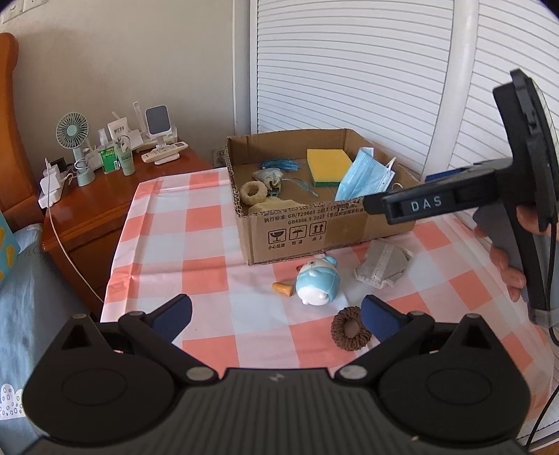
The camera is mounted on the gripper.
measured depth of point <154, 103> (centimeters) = 75.8
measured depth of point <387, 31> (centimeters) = 40.6
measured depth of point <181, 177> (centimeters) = 46.7
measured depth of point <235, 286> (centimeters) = 28.6
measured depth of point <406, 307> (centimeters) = 26.1
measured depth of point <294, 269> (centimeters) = 30.6
